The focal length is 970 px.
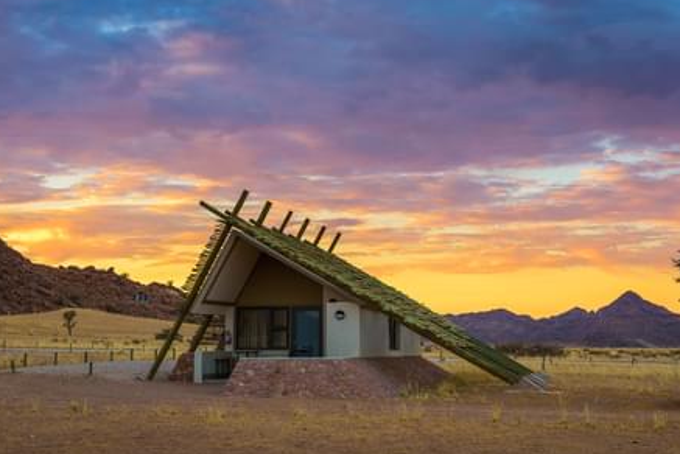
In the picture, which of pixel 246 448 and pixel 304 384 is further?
pixel 304 384

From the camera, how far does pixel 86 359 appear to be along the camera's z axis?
2108 inches

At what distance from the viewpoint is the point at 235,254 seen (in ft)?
113

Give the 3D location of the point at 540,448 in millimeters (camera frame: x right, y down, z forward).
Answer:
(3419, 3779, 16449)

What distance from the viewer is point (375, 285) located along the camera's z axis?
128ft

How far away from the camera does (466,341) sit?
3237 cm

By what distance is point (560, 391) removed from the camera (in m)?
31.8

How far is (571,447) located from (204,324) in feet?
76.2

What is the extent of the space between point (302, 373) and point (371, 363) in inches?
133

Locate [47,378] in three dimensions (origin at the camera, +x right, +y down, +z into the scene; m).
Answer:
(-10.05, 5.22, 33.61)

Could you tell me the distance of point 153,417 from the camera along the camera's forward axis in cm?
2142

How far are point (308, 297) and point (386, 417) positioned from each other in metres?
13.6

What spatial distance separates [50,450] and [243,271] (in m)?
19.9

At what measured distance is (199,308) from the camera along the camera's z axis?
3471 cm

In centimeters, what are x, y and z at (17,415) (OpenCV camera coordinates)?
(-708, 416, 2151)

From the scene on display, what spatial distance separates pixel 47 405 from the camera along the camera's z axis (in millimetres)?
24356

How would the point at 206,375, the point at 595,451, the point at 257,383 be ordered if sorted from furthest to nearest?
1. the point at 206,375
2. the point at 257,383
3. the point at 595,451

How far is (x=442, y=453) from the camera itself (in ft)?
52.0

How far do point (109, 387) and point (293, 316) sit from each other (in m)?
7.51

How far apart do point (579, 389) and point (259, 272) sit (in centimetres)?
1226

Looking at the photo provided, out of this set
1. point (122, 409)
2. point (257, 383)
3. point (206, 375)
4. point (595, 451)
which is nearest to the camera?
point (595, 451)

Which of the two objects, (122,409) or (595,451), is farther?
(122,409)

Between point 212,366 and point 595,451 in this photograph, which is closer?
point 595,451
